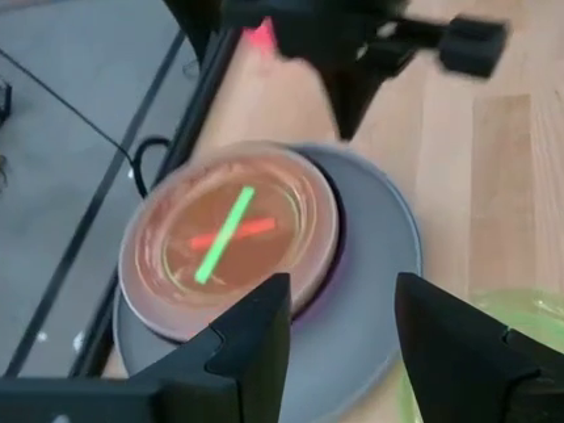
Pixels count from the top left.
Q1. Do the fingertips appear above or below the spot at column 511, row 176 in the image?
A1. The fingertips appear below the spot at column 511, row 176 in the image.

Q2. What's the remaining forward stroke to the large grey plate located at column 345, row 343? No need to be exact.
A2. 17 centimeters from the fingertips.

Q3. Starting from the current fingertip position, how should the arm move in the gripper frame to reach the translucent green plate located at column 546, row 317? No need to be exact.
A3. Approximately 15 centimeters right, 10 centimeters down and 16 centimeters forward.

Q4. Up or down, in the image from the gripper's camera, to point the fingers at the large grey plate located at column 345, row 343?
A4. Nudge it down.

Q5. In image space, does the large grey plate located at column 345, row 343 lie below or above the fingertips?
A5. In the 2D image, the large grey plate located at column 345, row 343 is below the fingertips.

